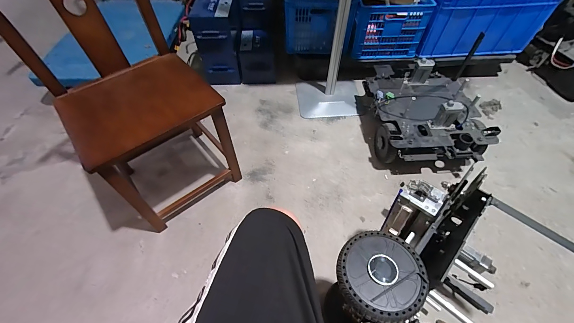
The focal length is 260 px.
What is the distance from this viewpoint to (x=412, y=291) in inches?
18.80

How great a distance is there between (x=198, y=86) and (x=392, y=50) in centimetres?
101.4

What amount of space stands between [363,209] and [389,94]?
0.506m

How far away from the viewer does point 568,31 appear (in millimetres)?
1264

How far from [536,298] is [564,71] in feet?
3.781

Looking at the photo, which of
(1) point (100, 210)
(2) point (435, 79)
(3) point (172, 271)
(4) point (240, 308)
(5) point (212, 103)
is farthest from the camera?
(2) point (435, 79)

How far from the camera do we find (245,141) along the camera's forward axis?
123.1 centimetres

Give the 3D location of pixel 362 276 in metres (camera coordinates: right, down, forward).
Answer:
(0.143, 0.217, 0.493)

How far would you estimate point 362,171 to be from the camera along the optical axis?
112.2cm

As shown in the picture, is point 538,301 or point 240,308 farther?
point 538,301

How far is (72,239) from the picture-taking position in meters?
0.964

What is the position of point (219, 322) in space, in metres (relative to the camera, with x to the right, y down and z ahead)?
(-0.099, 0.235, 0.382)

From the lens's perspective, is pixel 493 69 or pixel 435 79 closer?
pixel 435 79

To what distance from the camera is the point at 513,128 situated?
1.217 meters

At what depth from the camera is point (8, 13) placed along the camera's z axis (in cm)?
179.8

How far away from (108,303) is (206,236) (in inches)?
13.78

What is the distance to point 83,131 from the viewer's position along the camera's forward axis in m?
0.719

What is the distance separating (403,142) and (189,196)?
2.768 ft

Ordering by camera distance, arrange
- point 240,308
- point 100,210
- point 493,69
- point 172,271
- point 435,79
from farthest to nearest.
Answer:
point 493,69, point 435,79, point 100,210, point 172,271, point 240,308

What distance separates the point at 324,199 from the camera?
1.048 metres

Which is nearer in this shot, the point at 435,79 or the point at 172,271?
the point at 172,271

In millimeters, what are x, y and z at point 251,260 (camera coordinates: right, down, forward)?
(-58, 161, 424)

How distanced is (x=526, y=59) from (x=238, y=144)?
165.4 centimetres
